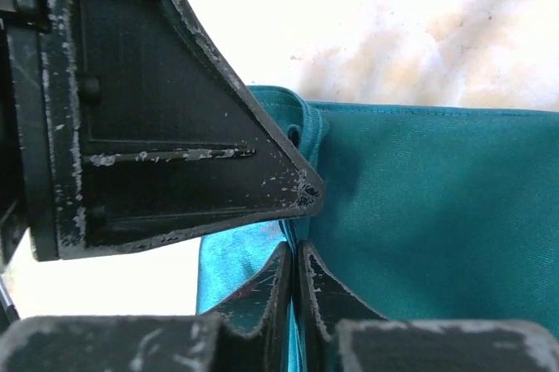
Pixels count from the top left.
In this picture, the cloth at [478, 218] is left of the gripper or right?
right
How far from the camera would you say the cloth at [478, 218] is, in centimetres? Number only.
12.3
